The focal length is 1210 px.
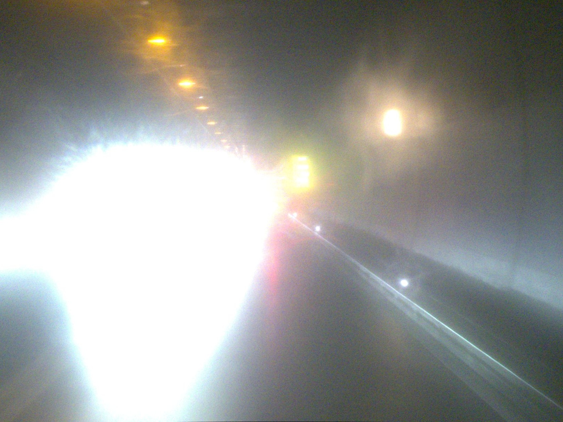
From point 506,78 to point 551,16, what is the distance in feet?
10.3

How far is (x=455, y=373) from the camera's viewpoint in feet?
34.1

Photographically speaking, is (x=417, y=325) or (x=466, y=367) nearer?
(x=466, y=367)

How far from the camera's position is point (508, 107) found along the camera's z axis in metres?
16.5

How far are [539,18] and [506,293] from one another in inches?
137

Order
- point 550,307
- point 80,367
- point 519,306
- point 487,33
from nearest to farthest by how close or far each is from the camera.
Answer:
point 80,367 < point 550,307 < point 519,306 < point 487,33

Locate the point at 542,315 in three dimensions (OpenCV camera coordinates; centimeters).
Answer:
(287, 114, 1328)

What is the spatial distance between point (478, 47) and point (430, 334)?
689cm

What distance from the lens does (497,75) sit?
56.7 feet

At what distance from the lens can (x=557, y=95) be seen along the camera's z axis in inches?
556

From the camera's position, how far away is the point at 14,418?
7.99 meters

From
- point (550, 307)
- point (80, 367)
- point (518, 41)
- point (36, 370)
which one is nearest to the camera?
point (36, 370)

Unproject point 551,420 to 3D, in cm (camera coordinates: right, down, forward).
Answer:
(174, 135, 780)

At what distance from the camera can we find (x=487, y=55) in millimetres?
17884

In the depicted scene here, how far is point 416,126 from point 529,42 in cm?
1092

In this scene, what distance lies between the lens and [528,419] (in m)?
8.16

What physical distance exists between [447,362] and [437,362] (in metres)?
0.32

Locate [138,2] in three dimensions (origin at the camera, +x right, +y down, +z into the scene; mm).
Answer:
(-2577, -3721, 21627)

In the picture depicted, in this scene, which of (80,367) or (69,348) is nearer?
(80,367)

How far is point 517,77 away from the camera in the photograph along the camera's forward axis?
1627 centimetres

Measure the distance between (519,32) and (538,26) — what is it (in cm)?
85

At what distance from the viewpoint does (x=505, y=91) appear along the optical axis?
17.3 metres
